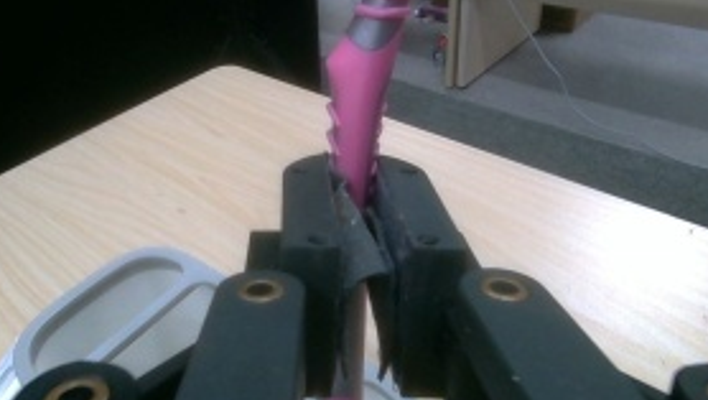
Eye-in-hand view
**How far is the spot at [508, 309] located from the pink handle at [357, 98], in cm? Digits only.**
3.9

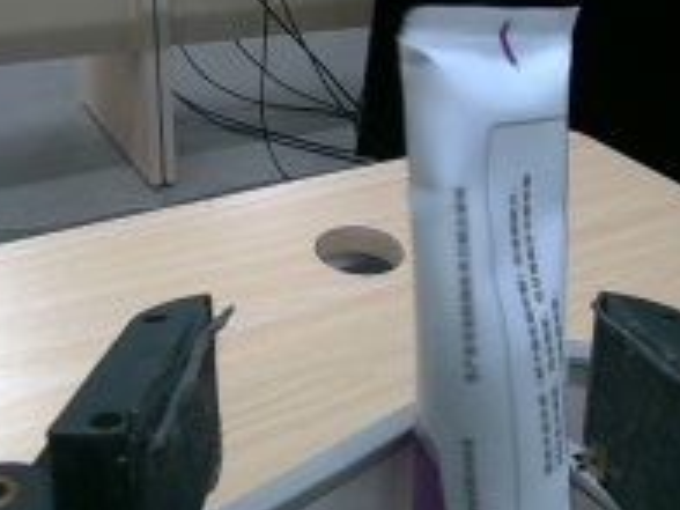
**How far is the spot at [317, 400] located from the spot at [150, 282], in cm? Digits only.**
11.4

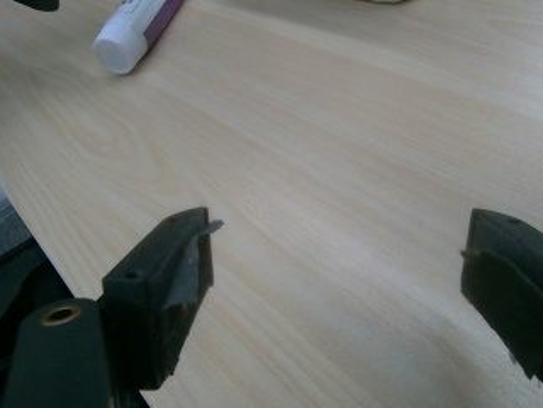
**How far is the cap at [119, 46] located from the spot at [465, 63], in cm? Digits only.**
21.5

